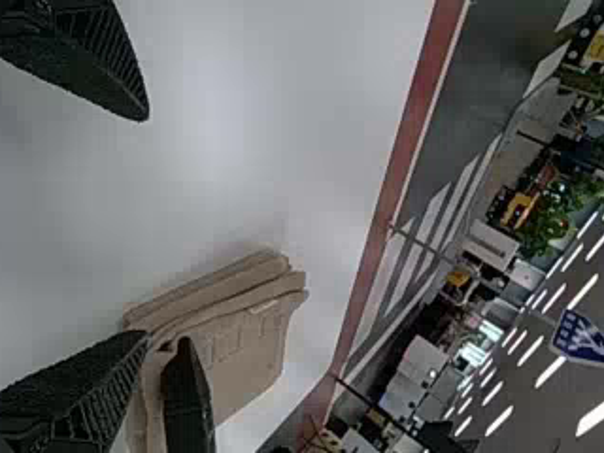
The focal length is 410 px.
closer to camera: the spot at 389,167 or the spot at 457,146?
spot at 389,167

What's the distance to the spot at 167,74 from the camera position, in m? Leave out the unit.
0.22

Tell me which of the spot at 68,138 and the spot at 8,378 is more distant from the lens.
spot at 8,378

